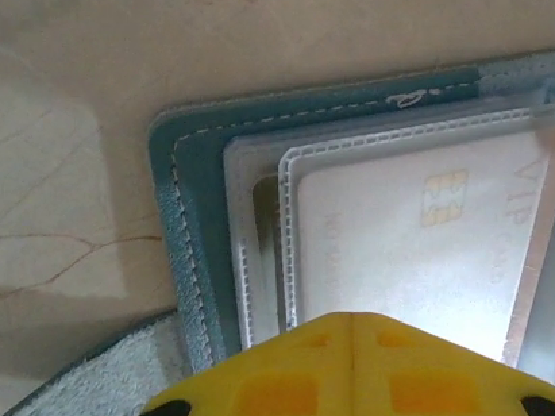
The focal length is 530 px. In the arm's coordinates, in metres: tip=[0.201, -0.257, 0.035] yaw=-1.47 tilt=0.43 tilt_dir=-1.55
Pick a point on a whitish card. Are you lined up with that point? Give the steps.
Whitish card: pixel (397, 235)
Spot straight below the gripper: (335, 311)
Offset right in the picture: about 0.011 m
Offset up in the picture: about 0.014 m
Picture right, in the arm's axes = (cos(yaw), sin(yaw)) = (cos(-1.47), sin(-1.47)) = (0.101, -0.995)
Picture up, in the arm's axes = (-sin(yaw), cos(yaw)) = (0.995, 0.101)
Move = offset right * picture right + offset up * picture up = 0.011 * (0.101, -0.995) + 0.014 * (0.995, 0.101) = (0.015, -0.010) m
New position = tip + move = (0.201, -0.257) + (0.015, -0.010) = (0.216, -0.267) m
Distance to move = sqrt(0.015^2 + (-0.010)^2) = 0.018 m
Lined up (within 0.02 m)? 0.018 < 0.02, so yes
